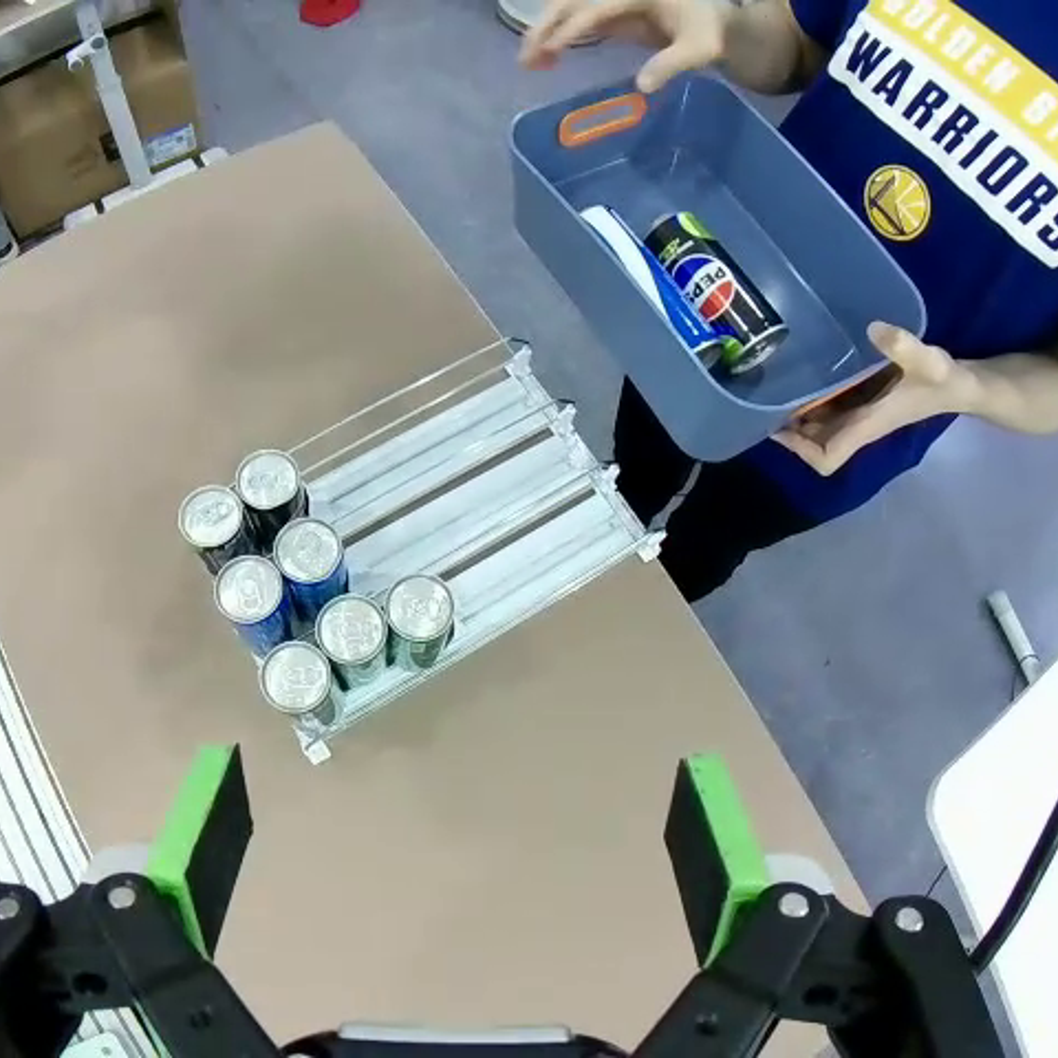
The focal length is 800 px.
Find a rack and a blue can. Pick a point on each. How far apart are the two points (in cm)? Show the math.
Rack: at (463, 479), depth: about 76.2 cm
Blue can: at (250, 589), depth: about 57.2 cm
Offset across the image: about 18.8 cm
Depth offset = 76.2 - 57.2 = 19.0 cm
Total distance = sqrt(offset across the image^2 + depth offset^2) = sqrt(18.8^2 + 19.0^2) = 26.7 cm
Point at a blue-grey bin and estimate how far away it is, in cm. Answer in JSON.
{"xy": [691, 144], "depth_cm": 56.9}
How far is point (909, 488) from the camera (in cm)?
182.3
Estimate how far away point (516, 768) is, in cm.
68.1
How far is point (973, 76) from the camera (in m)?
0.40
